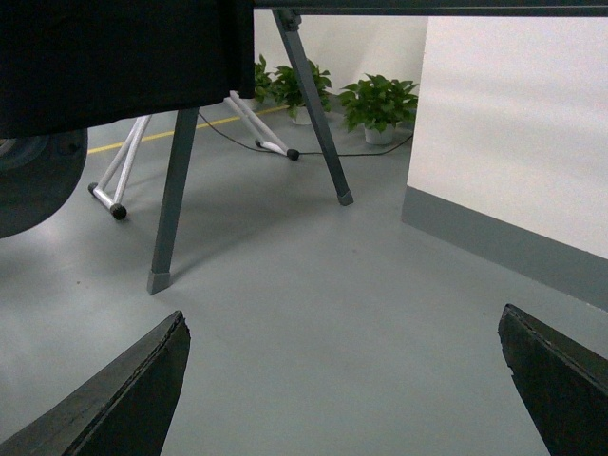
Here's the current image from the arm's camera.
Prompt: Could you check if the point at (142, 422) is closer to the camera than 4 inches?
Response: Yes

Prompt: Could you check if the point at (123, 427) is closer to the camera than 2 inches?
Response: No

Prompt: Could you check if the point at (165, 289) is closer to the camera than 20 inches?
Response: No

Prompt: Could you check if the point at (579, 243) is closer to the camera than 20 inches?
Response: No

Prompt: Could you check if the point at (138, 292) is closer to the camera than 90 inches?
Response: Yes

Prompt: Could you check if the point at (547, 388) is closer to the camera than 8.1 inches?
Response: Yes

